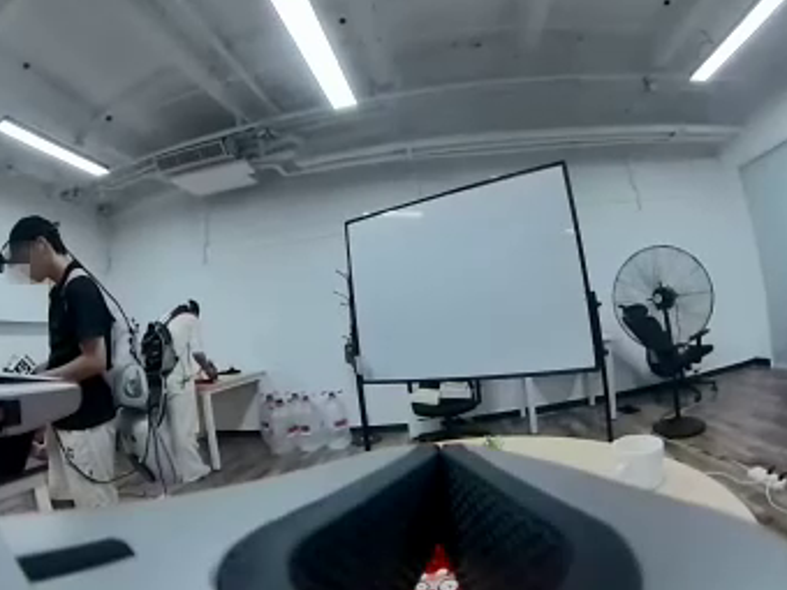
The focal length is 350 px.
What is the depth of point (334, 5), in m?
2.361
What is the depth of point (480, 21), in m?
2.832
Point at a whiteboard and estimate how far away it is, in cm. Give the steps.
Pixel: (475, 276)
Edge pixels: (457, 191), (481, 377)
Span in pixels = sqrt((481 - 457)^2 + (377 - 191)^2) = 188 px
Real span ≈ 86.7 cm
Depth = focal length * real span / span in pixels = 350 * 86.7 / 188 = 161.4 cm
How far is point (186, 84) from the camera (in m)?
2.594
